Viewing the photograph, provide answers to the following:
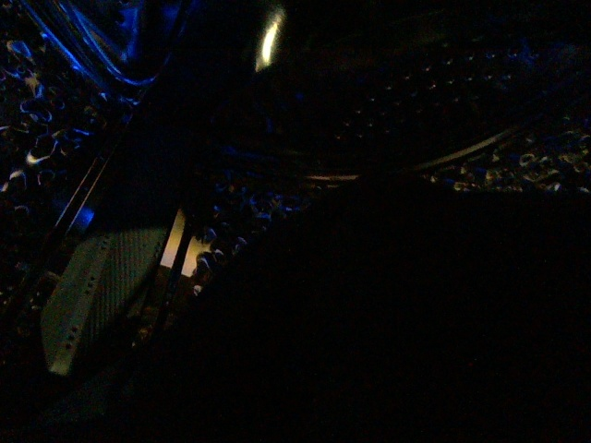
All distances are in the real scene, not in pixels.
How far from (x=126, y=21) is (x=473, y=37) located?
311 millimetres

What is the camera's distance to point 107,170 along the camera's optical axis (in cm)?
30.6

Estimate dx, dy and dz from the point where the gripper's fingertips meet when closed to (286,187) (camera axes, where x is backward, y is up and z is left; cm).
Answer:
(-29.8, 6.1, 1.9)

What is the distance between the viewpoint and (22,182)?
0.825ft

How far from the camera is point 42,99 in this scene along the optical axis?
282 millimetres

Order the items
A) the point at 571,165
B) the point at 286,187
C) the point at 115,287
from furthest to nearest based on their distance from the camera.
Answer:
the point at 286,187
the point at 571,165
the point at 115,287

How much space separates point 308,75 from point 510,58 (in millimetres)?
192

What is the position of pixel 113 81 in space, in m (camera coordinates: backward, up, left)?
(-0.342, 0.136, 0.170)

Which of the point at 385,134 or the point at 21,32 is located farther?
the point at 385,134

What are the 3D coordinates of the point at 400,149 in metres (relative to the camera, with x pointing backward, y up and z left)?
(-0.403, 0.084, -0.115)

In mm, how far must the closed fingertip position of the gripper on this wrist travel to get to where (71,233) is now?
235

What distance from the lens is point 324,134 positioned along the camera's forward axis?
41.1cm

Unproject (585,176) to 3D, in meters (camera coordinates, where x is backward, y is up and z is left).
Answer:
(-0.305, 0.042, -0.243)

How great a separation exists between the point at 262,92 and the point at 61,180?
0.206 meters

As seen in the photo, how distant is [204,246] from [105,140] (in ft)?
0.420

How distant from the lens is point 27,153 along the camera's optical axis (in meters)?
0.260

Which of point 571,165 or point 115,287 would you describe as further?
point 571,165

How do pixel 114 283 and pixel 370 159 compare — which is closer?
pixel 114 283

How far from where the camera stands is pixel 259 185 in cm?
39.7

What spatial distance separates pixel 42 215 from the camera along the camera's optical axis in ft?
0.842

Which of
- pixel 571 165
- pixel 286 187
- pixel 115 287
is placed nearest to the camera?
pixel 115 287

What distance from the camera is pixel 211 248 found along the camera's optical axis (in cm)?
33.1

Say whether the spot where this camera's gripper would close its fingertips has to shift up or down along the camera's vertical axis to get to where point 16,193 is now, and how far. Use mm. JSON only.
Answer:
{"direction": "up", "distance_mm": 41}

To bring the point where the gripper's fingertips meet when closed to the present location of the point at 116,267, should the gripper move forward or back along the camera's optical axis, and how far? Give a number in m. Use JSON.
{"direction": "forward", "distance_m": 0.142}

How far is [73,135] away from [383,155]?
0.974 ft

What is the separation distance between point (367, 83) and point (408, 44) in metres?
0.052

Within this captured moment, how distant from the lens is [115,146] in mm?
326
